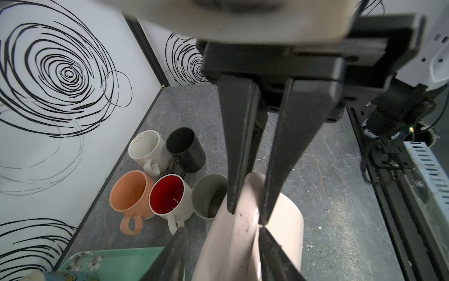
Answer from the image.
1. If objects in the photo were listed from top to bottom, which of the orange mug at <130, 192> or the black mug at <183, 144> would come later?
The orange mug.
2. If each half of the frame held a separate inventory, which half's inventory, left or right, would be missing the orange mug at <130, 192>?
Right.
